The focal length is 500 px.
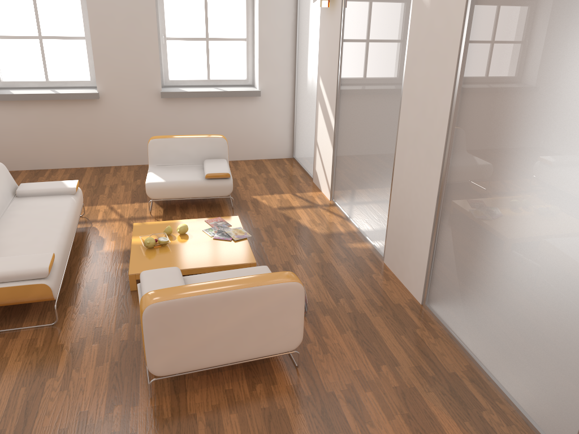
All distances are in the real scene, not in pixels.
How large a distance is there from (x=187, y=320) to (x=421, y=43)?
97.6 inches

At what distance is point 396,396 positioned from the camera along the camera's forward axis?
2924 millimetres

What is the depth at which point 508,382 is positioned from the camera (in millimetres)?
2908

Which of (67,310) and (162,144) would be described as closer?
(67,310)

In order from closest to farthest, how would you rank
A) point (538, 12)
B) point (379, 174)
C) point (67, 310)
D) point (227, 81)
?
1. point (538, 12)
2. point (67, 310)
3. point (379, 174)
4. point (227, 81)

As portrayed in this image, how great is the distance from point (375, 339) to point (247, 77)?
4.85 meters

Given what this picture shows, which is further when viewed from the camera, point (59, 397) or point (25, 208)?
point (25, 208)

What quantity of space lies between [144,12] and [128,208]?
2.58 m

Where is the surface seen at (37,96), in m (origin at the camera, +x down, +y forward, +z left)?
(-1.50, 6.24, 3.14)

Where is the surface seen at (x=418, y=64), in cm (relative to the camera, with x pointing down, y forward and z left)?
(-110, 362, -93)

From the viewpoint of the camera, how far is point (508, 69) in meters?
2.72

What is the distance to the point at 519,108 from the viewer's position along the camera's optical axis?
266cm

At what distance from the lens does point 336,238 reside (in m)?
4.91

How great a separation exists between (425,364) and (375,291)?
0.90m

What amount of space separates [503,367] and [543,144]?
1.32m

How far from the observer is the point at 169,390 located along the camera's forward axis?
9.60ft

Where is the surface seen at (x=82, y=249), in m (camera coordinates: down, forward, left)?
(0.30, 4.56, 1.88)

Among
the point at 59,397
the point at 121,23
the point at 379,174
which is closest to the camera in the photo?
the point at 59,397

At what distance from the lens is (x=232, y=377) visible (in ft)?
9.98

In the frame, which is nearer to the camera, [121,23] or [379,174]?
[379,174]

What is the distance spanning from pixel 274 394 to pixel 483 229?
1589mm

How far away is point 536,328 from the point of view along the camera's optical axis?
265 centimetres

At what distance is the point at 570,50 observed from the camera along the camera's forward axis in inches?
90.4
